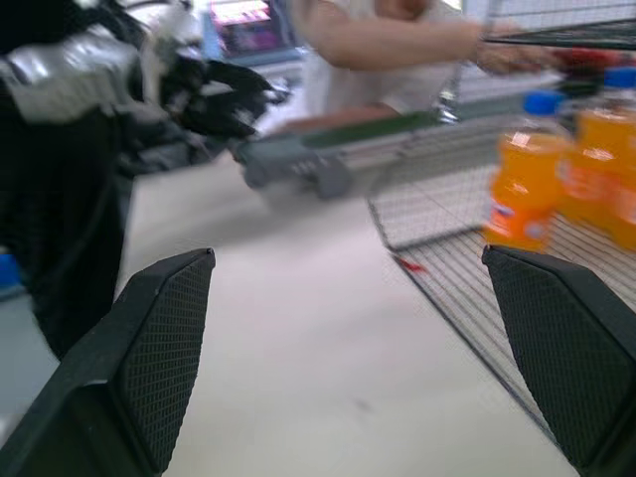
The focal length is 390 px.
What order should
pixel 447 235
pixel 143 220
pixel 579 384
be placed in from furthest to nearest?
pixel 143 220 → pixel 447 235 → pixel 579 384

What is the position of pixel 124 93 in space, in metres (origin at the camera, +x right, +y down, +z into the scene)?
(-0.190, -0.144, 0.391)

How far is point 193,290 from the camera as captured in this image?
85mm

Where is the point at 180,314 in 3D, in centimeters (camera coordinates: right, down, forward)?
(-2.6, 1.5, 7.7)

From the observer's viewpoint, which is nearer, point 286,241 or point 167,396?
point 167,396

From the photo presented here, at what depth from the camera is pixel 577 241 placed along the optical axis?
412 millimetres

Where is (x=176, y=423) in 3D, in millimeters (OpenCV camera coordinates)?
(-26, 35, 74)

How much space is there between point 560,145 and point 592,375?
32.8 centimetres

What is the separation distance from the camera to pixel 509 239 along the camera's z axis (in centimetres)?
37.3

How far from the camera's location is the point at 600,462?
6.4cm

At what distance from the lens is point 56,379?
0.06 meters

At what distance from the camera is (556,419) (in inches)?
2.90

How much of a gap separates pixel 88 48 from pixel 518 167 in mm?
412

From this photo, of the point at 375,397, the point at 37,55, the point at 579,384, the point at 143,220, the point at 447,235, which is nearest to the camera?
the point at 579,384

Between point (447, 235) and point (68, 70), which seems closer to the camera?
point (68, 70)

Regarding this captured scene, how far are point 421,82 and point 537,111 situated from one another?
0.60 m

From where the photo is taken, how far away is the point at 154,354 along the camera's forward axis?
0.07 meters

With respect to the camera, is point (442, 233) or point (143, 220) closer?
point (442, 233)

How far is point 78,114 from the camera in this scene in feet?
1.29

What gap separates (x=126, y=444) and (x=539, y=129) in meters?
0.37

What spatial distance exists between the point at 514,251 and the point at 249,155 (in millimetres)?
441

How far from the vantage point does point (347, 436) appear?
0.841 ft

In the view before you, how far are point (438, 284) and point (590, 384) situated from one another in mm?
323
